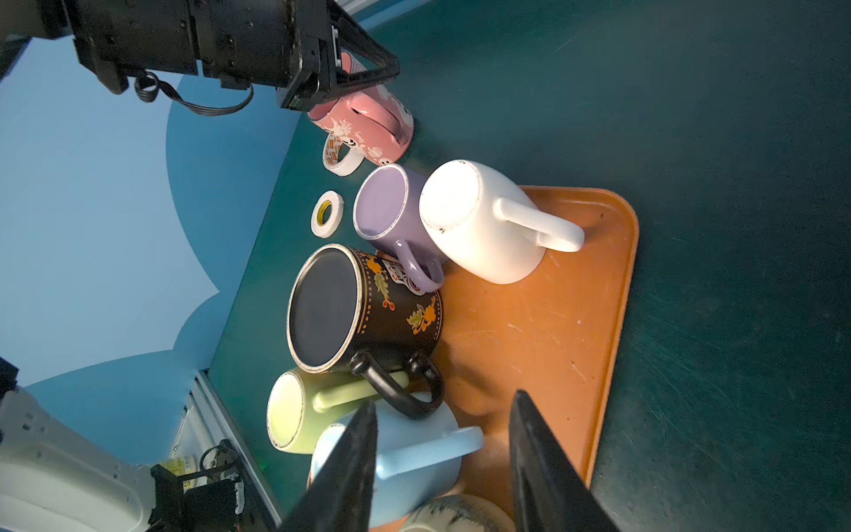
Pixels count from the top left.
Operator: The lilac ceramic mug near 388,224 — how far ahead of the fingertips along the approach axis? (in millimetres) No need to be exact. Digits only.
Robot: 188
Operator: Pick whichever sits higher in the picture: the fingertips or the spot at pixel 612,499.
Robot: the fingertips
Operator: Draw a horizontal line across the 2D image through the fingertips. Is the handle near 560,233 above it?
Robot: yes
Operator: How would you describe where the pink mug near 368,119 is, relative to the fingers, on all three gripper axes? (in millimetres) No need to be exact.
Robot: 75 to the left, then 57 up, then 330 forward
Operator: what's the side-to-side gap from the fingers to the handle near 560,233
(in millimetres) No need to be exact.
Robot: 92 to the right
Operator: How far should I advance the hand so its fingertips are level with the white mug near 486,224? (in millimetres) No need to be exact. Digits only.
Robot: 128
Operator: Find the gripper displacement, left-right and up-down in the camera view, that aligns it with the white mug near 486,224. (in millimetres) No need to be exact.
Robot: 39 to the right, then 11 up
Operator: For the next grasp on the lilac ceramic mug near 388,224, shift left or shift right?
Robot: left
